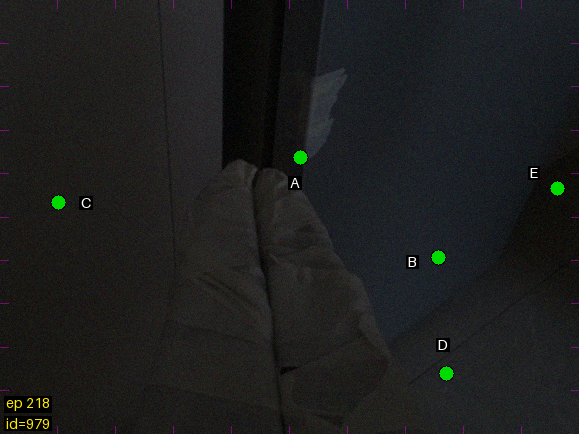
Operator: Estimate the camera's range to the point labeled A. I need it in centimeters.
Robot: 64.0 cm
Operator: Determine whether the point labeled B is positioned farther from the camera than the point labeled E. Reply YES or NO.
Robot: NO
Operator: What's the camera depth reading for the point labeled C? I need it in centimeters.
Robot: 56.5 cm
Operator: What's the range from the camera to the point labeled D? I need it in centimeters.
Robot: 118.7 cm
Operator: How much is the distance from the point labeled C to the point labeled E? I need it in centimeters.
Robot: 129.5 cm
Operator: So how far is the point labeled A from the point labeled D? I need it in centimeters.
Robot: 69.2 cm
